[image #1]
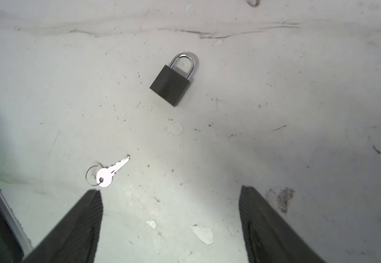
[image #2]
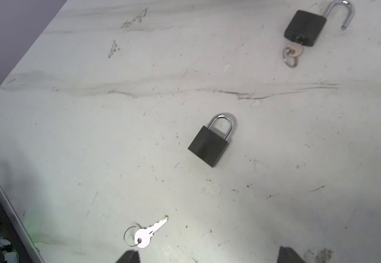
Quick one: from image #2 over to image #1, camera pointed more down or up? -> Down.
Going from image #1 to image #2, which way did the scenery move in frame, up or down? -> Down.
